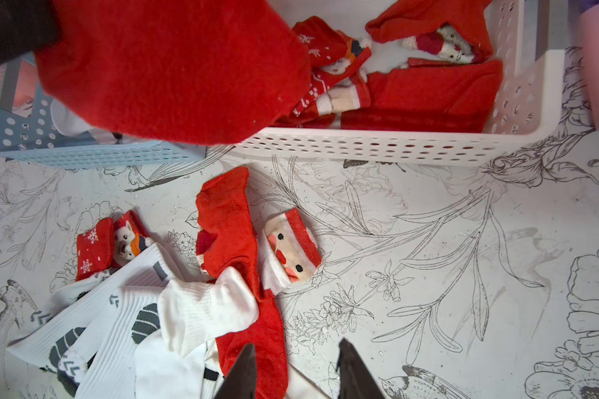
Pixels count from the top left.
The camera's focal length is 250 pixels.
<question>The white sock located at [203, 311] sideways from the fingers: how far?</question>
<answer>left: 10.2 cm</answer>
<question>gripper has to go left to reach the red snowflaked sock located at [95, 242]? Answer yes or no.</question>
<answer>yes</answer>
<question>how much sideways and how much vertical for the gripper to target the white basket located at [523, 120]</question>
<answer>right: 17.3 cm and up: 6.4 cm</answer>
<question>Give me the range from the camera to the white sock located at [203, 311].</question>
<answer>27.0 cm</answer>
<question>How far does the hand need to go straight ahead to be even with the white basket?</question>
<answer>14.1 cm</answer>
